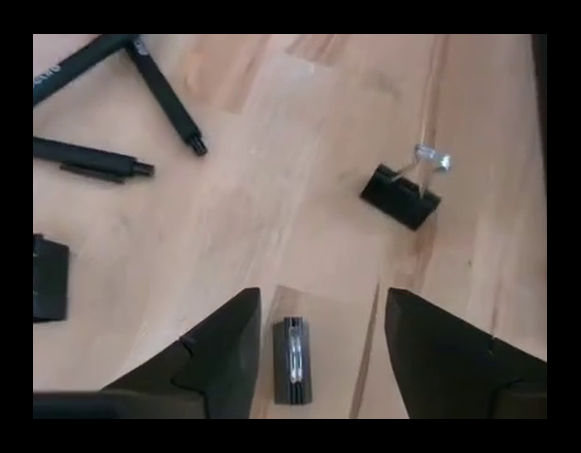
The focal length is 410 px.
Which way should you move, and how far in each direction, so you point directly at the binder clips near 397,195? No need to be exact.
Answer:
4 centimetres to the right, 1 centimetre up
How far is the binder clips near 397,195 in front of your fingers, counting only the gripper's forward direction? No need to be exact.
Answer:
9 centimetres
